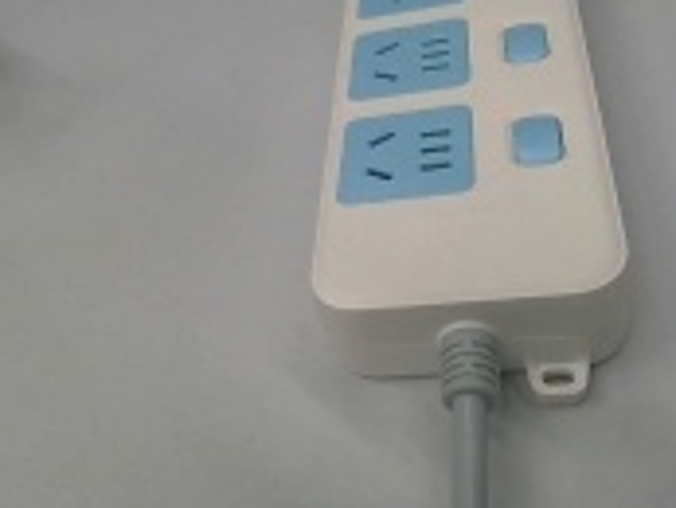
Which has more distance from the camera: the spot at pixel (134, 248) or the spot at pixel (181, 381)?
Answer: the spot at pixel (134, 248)
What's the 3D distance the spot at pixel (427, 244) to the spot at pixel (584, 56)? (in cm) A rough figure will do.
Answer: around 8 cm
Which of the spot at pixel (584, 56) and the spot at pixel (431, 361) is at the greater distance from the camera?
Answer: the spot at pixel (584, 56)
